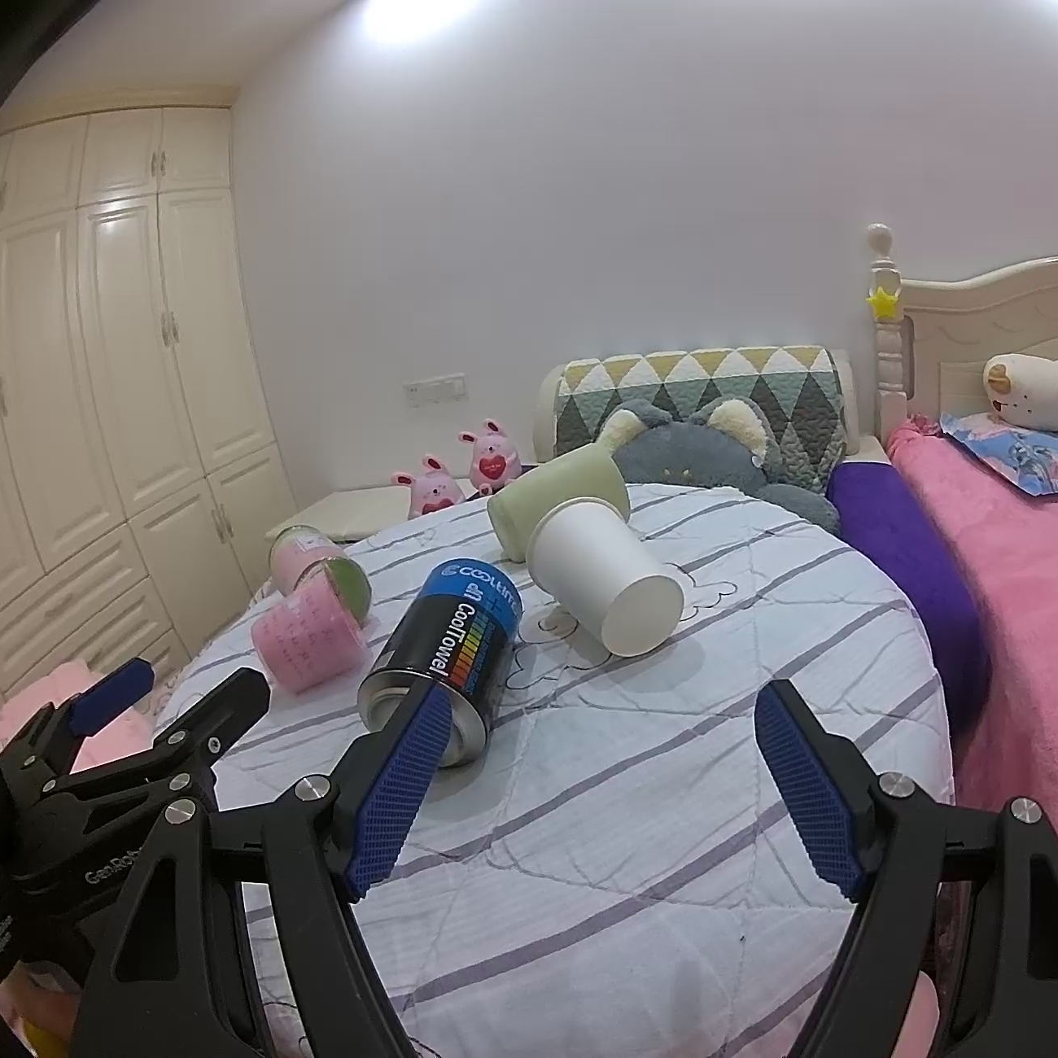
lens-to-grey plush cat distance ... 0.945 metres
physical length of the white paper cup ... 0.106 metres
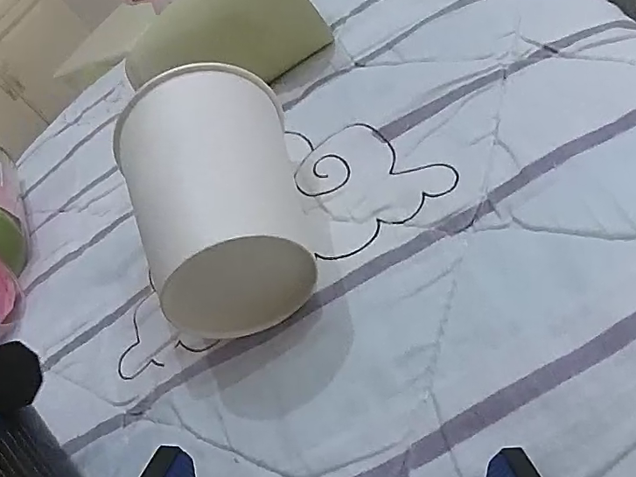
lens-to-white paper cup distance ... 0.171 metres
